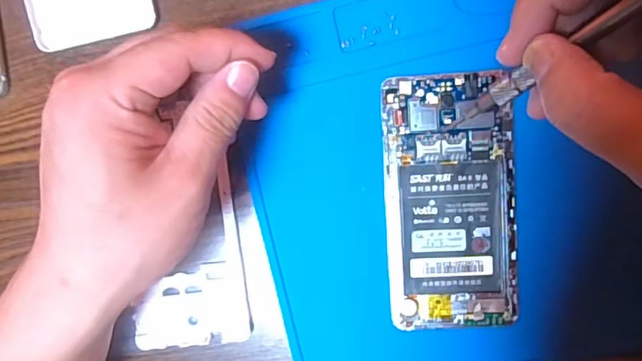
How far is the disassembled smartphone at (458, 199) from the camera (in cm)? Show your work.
Edges: (445, 73), (455, 327)
True size across the line of sight ≈ 14.2 cm
Size in the image = √((455 - 445)² + (327 - 73)²) = 254 px
Focal length ≈ 520 px
Depth = focal length · true size / size in the image = 520 · 14.2 / 254 = 29.1 cm
